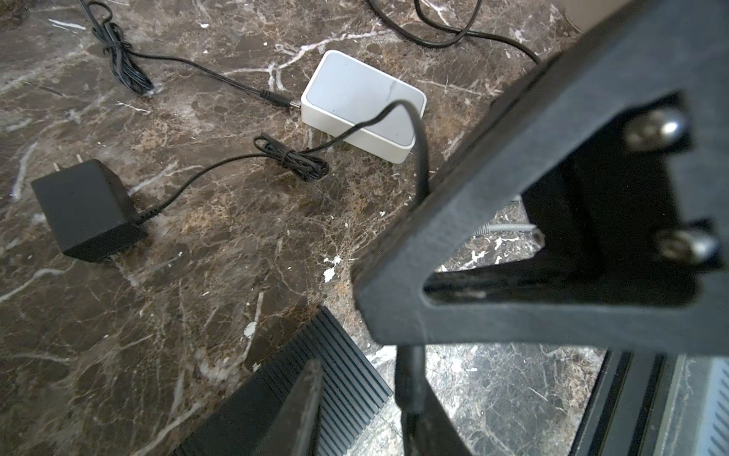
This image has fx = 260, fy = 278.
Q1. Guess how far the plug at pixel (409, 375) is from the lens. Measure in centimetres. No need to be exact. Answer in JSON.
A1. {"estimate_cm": 7}

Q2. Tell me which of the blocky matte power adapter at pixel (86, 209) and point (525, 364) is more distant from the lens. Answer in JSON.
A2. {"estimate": "point (525, 364)"}

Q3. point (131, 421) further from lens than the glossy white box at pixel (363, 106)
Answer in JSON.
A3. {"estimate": false}

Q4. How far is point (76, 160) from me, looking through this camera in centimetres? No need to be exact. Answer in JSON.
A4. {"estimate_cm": 18}

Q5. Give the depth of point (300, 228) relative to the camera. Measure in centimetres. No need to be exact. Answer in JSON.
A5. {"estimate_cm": 20}

